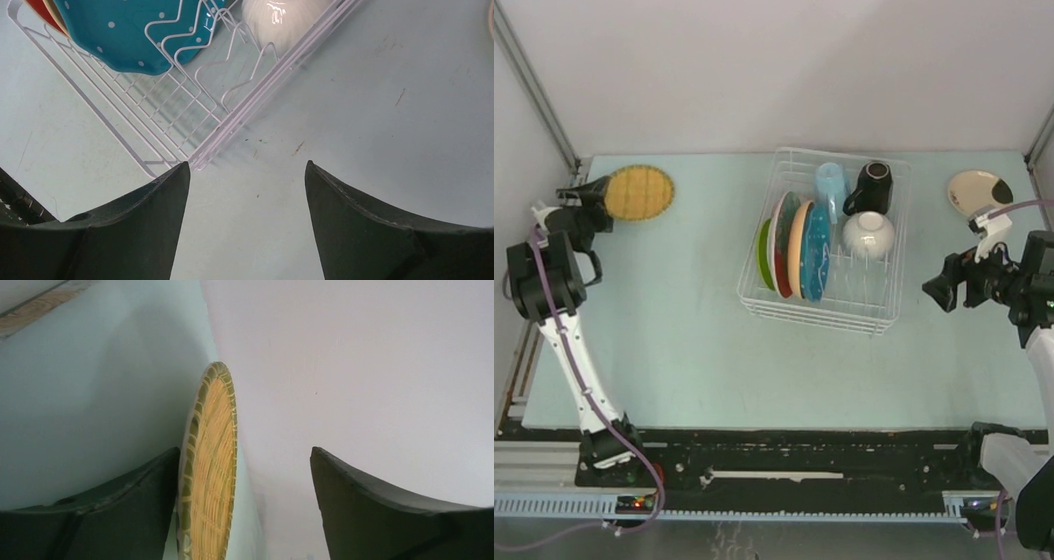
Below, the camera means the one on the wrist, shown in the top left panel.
**Question:** Which way to the blue dotted plate near (127, 35) from the tool tip, left or right?
**Answer:** Left

**Question:** What side-to-side motion aligns the claw with the white bowl near (280, 17)?
**Answer:** Right 3.6cm

**Question:** Need depth of the white bowl near (280, 17) from the camera.
**Answer:** About 27.3cm

**Question:** Along the gripper's pointing direction, would the blue dotted plate near (127, 35) lie beyond a 30cm advance? Yes or no?
**Answer:** No

